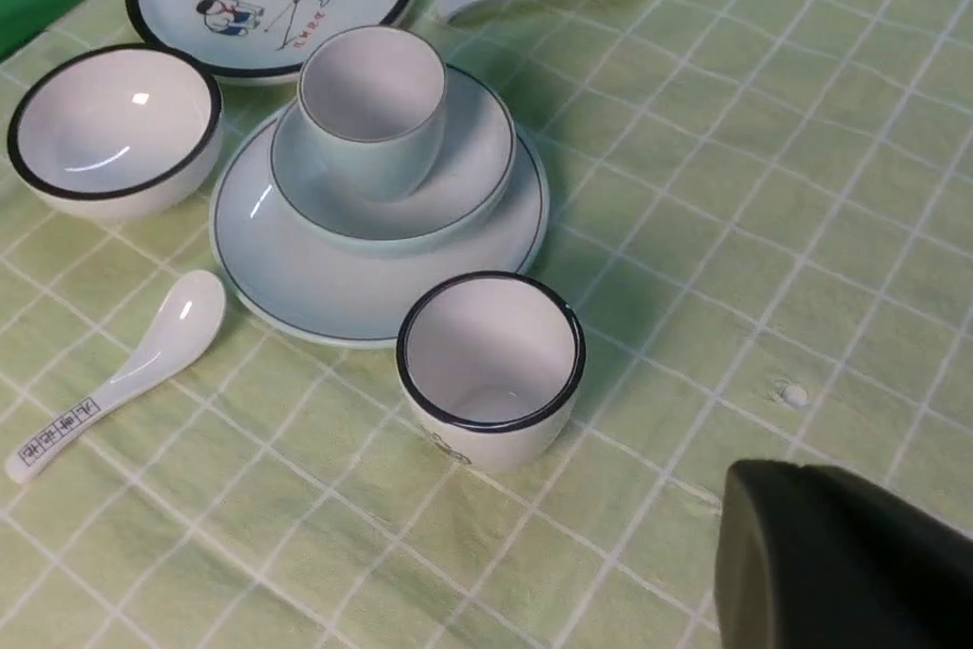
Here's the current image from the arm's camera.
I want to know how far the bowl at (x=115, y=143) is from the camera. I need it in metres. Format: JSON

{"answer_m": 0.546}

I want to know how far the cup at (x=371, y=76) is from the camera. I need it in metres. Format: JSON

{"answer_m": 0.483}

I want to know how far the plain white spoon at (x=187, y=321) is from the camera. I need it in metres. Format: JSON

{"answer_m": 0.480}

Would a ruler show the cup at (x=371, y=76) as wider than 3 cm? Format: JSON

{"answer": true}

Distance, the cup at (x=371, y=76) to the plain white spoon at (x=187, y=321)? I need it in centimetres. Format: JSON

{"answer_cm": 15.3}

